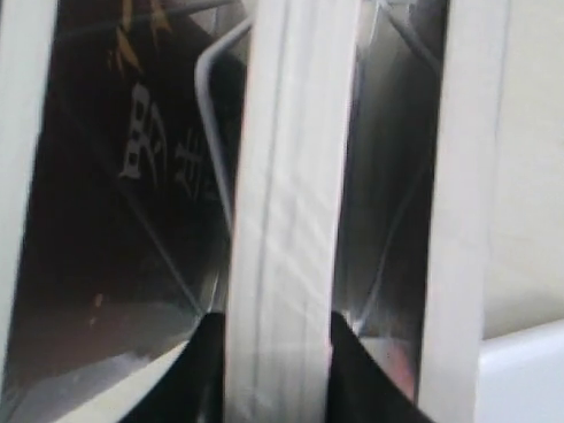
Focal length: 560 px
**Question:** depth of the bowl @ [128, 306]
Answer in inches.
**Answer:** Can't see any bowl

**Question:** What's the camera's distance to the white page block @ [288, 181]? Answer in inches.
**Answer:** 3.5

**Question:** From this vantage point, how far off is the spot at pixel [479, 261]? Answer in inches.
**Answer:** 3.8

